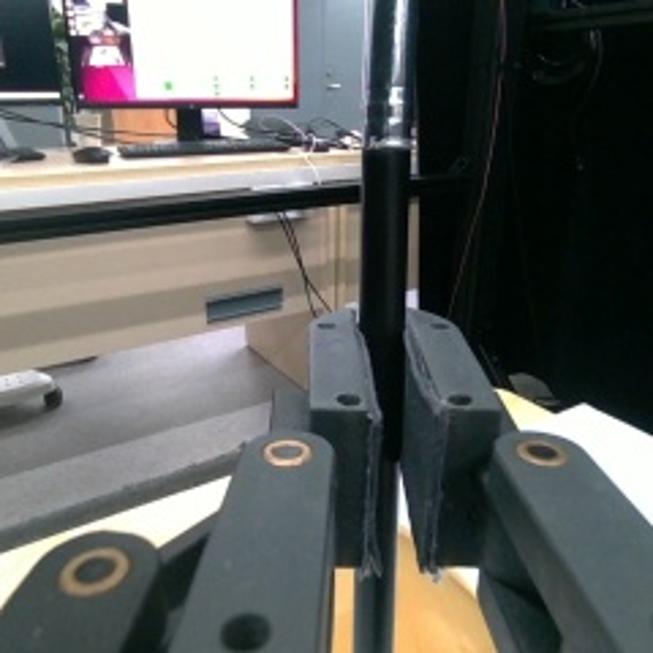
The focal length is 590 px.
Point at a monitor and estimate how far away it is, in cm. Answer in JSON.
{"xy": [186, 55], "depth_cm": 158.2}
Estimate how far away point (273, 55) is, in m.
1.67
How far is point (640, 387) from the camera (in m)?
1.32
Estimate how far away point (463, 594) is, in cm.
20.2
